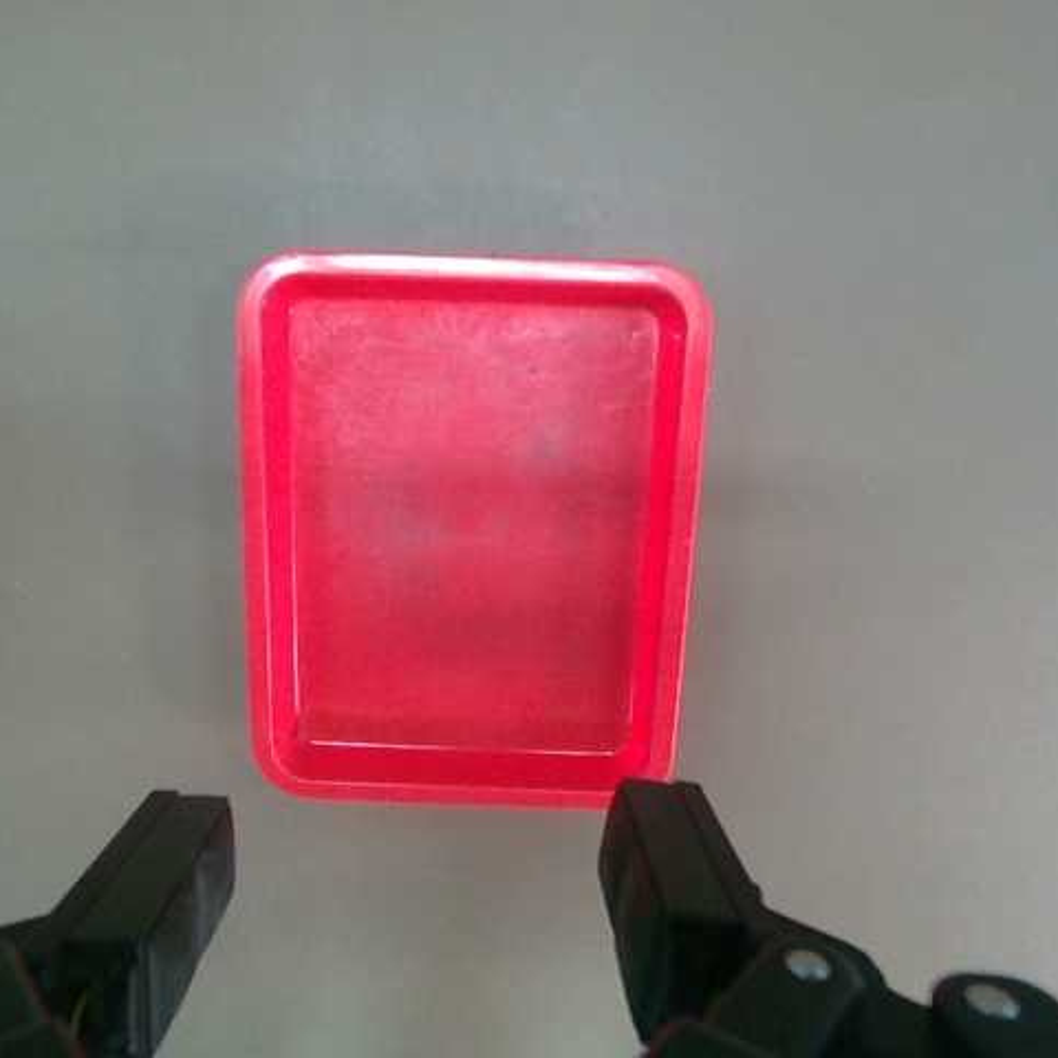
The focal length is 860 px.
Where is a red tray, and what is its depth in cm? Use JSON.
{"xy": [470, 430], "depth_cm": 51.5}
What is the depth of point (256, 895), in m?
0.594
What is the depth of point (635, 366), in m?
0.503
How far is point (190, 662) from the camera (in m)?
0.556
